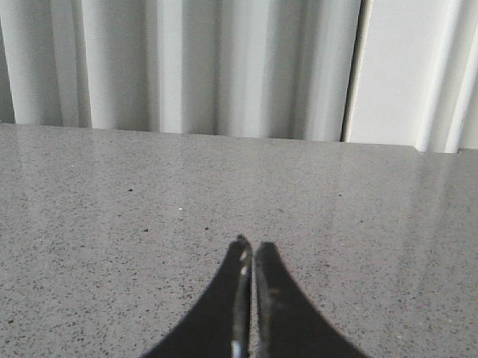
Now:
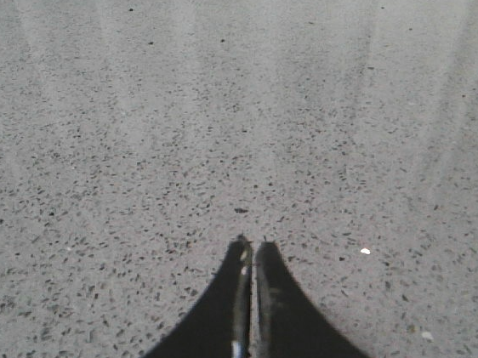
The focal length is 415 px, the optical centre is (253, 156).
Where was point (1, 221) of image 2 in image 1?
out of view
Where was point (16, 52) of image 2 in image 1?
[30, 239]
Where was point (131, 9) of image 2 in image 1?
[130, 190]
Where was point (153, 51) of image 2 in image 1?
[148, 240]
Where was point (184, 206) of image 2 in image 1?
out of view
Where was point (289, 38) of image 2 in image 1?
[262, 227]
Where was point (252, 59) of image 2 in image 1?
hidden
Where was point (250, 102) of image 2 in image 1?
hidden
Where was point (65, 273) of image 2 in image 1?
out of view
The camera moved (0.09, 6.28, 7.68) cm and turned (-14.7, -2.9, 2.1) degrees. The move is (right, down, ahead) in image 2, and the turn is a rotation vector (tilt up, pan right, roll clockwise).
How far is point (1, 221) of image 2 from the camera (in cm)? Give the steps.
Match in image 1: out of view, so can't triangulate
Estimated depth ≈ 18.6 cm
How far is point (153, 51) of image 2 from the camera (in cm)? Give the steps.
Match in image 1: (148, 240)
Lens distortion: small
Corrected for the turn = (148, 240) rotated by (14.7, 2.9, -2.1) degrees = (173, 135)
Shift in y = 135 − 51 = 84 px
Pixels from centre = 135 − 156 = -21 px
Depth = (focal length × move down − pixels from centre × move ahead) / shift = (415 × 6.28 − (-21) × 7.68) / 84 = (2606.2 − (-161.28)) / 84 = 2767.48 / 84 = 32.9 cm
